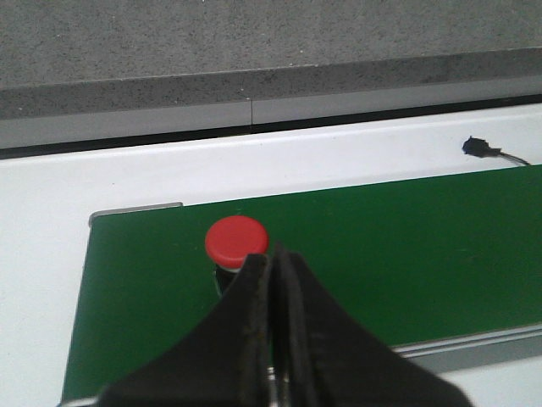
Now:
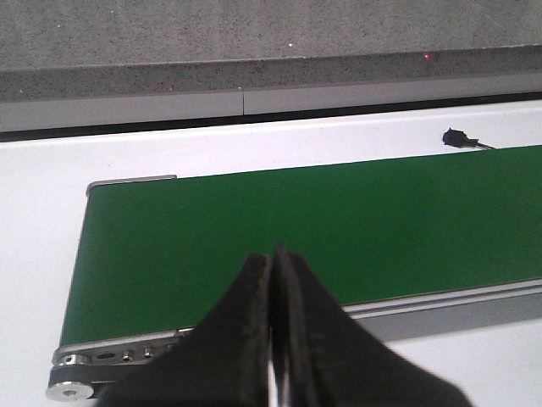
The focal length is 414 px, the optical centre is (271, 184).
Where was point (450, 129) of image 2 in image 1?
[470, 137]
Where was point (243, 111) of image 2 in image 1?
[252, 121]
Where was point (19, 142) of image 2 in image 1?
[22, 158]
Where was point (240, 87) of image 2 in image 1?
[248, 98]
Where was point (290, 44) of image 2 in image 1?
[301, 50]
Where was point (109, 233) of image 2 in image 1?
[112, 271]
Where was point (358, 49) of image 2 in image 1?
[373, 55]
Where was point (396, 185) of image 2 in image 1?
[415, 211]
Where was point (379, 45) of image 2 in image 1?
[396, 49]
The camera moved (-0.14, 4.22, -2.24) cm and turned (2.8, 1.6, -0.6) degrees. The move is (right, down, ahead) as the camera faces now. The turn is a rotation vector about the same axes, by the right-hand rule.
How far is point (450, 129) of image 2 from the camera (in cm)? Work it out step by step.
In image 1: (470, 137)
Lens distortion: small
Corrected for the turn = (470, 137) rotated by (-2.8, -1.6, 0.6) degrees = (456, 160)
Shift in y = 160 - 129 = 31 px
Pixels from centre = 160 - 184 = -24 px
Depth = (focal length · move down - pixels from centre · move ahead) / shift = (414 · 4.22 - (-24) · (-2.24)) / 31 = (1747.08 - 53.76) / 31 = 1693.32 / 31 = 54.6 cm
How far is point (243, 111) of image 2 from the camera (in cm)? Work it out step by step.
In image 1: (252, 121)
Lens distortion: small
Corrected for the turn = (252, 121) rotated by (-2.8, -1.6, 0.6) degrees = (241, 141)
Shift in y = 141 - 111 = 30 px
Pixels from centre = 141 - 184 = -43 px
Depth = (focal length · move down - pixels from centre · move ahead) / shift = (414 · 4.22 - (-43) · (-2.24)) / 30 = (1747.08 - 96.32) / 30 = 1650.76 / 30 = 55.0 cm
